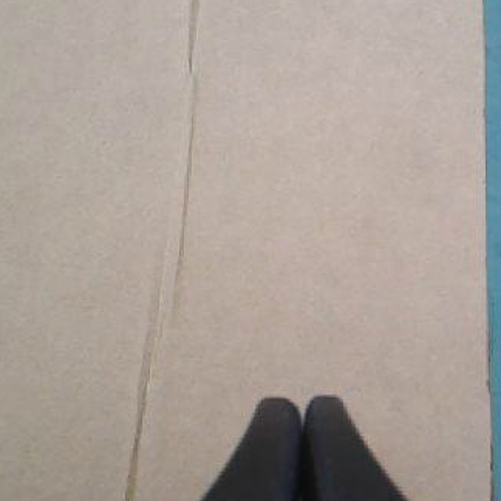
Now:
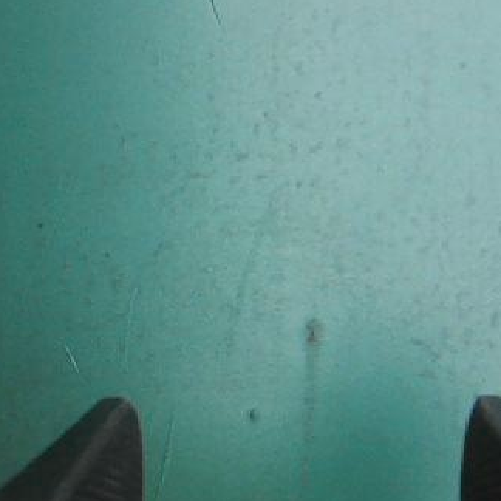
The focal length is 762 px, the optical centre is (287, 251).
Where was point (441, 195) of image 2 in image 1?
out of view
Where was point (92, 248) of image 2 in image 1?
out of view
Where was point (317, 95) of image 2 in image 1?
out of view
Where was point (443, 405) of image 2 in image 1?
out of view
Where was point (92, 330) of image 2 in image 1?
out of view
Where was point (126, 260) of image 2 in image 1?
out of view
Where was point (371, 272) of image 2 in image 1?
out of view
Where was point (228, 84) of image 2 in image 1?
out of view
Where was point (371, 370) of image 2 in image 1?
out of view
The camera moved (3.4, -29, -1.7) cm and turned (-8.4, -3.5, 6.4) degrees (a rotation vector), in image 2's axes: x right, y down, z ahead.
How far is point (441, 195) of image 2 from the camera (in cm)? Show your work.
Match in image 1: out of view, so can't triangulate
Depth: about 29.2 cm
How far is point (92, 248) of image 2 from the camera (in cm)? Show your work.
Match in image 1: out of view, so can't triangulate
Depth: about 30.8 cm
